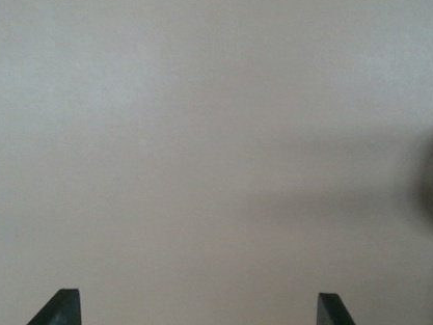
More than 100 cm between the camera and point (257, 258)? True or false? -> False
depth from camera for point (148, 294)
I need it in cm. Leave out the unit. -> 58.9
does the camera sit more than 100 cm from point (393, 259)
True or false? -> False
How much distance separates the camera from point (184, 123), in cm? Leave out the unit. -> 55.7
